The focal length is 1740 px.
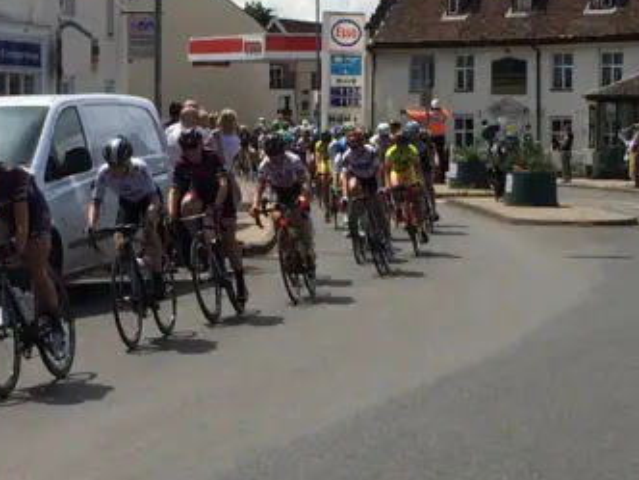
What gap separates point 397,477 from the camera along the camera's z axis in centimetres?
823

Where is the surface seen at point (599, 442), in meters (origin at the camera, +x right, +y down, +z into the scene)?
(1.48, 1.07, 9.21)

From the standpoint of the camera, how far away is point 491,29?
71.6 m

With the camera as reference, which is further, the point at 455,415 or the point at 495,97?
the point at 495,97

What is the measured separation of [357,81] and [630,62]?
30.6 metres

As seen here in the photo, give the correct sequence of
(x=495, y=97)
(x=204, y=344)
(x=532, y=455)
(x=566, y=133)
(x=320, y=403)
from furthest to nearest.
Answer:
(x=495, y=97)
(x=566, y=133)
(x=204, y=344)
(x=320, y=403)
(x=532, y=455)

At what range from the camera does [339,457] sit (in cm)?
872

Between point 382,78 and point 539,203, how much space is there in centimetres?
4227

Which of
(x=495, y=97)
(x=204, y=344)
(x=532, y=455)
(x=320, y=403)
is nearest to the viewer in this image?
(x=532, y=455)

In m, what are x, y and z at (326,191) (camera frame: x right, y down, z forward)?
(0.12, -0.83, 30.10)

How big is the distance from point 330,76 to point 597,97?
86.6 feet

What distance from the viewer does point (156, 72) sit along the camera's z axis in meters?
30.8

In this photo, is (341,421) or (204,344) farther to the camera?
(204,344)

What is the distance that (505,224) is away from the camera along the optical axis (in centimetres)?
3094

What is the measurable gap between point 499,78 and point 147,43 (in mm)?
35524

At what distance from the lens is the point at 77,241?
1633cm

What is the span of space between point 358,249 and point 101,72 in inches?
691

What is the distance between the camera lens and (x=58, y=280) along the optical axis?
38.5ft

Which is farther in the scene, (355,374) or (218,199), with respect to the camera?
(218,199)

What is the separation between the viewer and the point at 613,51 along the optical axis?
67.7 m

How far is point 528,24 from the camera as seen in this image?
70.7 metres

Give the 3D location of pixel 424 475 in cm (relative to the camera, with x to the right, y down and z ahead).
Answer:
(50, 112, 828)

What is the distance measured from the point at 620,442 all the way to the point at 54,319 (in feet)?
13.1
